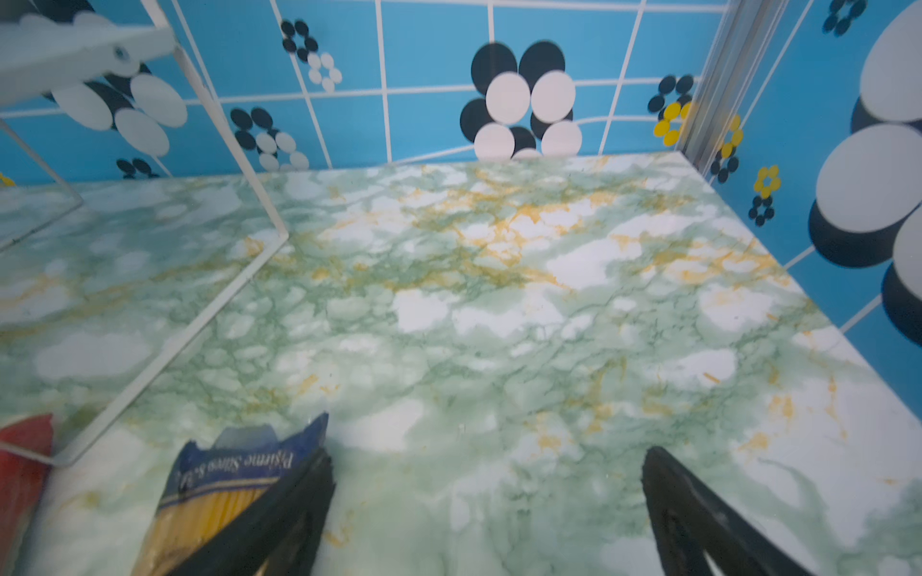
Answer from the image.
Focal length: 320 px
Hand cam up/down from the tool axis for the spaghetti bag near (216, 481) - down
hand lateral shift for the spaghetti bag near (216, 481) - 12.4 centimeters left
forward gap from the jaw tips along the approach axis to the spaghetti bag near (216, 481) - 3.4 centimeters
